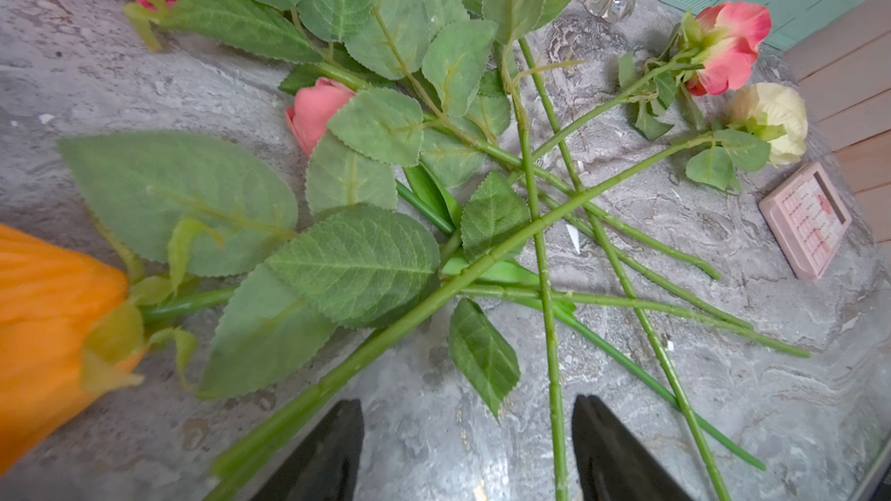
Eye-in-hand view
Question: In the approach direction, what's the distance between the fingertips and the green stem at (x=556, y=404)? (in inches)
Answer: 1.2 inches

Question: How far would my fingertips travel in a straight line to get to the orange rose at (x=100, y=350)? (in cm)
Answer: 8.8 centimetres

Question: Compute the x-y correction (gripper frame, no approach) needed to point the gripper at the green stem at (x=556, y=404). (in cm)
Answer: right by 3.7 centimetres, then down by 4.0 centimetres

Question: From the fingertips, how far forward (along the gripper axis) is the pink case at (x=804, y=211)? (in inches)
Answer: 9.2 inches

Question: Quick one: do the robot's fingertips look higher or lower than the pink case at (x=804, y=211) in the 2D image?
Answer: lower

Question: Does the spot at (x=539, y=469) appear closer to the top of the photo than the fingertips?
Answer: no

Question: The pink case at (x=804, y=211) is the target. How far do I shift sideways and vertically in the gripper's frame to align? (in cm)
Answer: right by 33.4 centimetres, then down by 5.4 centimetres

